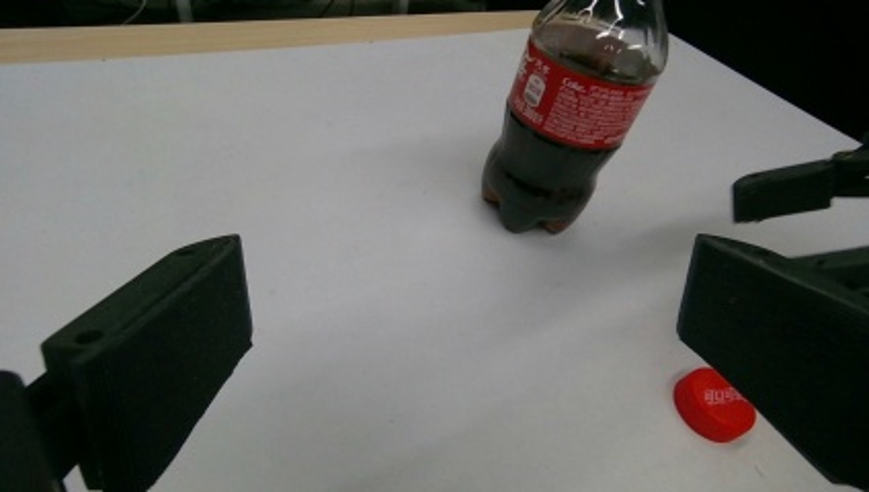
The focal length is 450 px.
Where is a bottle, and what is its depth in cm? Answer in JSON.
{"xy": [558, 132], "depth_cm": 21.1}
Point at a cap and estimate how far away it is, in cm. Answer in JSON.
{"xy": [714, 404], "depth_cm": 19.3}
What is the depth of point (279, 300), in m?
0.20
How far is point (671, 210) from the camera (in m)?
0.30
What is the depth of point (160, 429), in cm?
6.5
